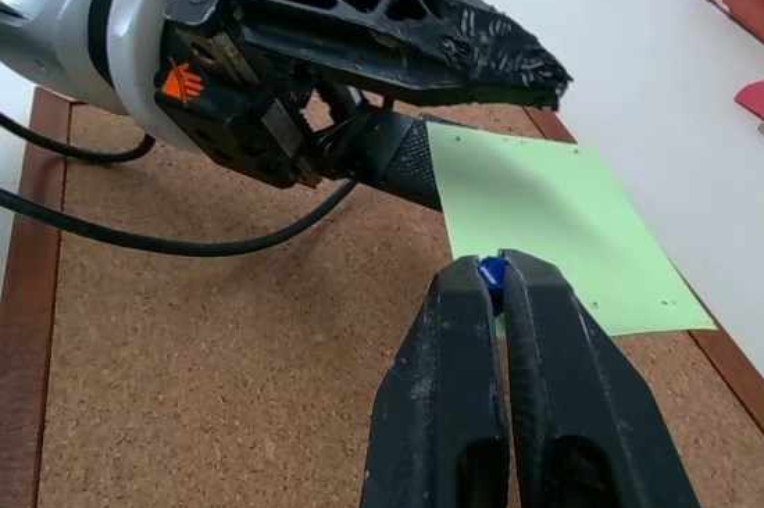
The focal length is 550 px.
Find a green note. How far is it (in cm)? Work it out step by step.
Position in the image: (556, 229)
Edge pixels: (433, 159), (686, 284)
Span in the image = sqrt((686 - 433)^2 + (284 - 159)^2) = 282 px
True span ≈ 7.8 cm
Depth = focal length * true span / span in the image = 550 * 7.8 / 282 = 15.2 cm
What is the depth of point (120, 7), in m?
0.147
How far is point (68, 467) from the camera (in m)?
0.170
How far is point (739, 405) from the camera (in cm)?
22.9
